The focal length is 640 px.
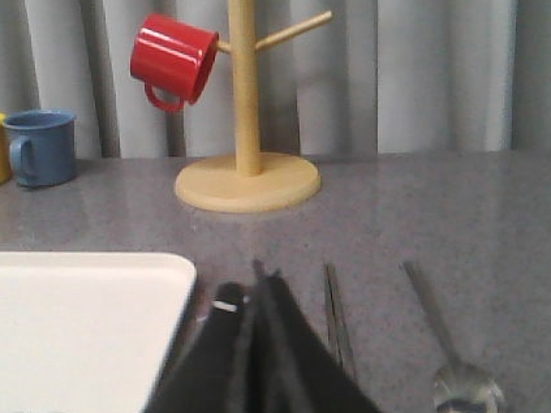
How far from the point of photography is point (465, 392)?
1.160 feet

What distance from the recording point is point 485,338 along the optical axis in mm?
401

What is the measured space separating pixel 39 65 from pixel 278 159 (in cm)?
29.8

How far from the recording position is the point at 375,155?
2.415ft

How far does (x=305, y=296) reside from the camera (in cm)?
45.1

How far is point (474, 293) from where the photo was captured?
1.470ft

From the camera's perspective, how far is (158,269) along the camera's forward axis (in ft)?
1.579

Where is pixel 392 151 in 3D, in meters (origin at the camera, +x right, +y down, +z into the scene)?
(0.133, -0.062, 0.734)

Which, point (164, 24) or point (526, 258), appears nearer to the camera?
point (526, 258)

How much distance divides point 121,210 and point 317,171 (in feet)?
0.650

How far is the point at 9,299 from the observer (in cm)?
45.5

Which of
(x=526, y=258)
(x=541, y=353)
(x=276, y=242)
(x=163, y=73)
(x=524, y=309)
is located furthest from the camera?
(x=163, y=73)

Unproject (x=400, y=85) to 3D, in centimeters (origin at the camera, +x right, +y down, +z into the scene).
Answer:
(13.7, -13.3, 70.2)

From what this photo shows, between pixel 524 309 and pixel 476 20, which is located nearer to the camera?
pixel 524 309

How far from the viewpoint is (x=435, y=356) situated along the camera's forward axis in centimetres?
38.6

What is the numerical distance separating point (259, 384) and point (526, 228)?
1.625 ft

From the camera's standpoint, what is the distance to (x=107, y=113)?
760 millimetres

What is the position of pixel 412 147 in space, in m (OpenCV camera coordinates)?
(0.154, -0.067, 0.731)

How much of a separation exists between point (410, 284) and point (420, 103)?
0.307 metres

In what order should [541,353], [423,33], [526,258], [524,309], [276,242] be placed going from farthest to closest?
[423,33]
[276,242]
[526,258]
[524,309]
[541,353]

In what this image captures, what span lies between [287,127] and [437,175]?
0.588 ft

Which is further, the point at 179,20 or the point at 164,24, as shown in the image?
the point at 179,20

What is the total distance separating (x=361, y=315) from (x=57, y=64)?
1.587 ft
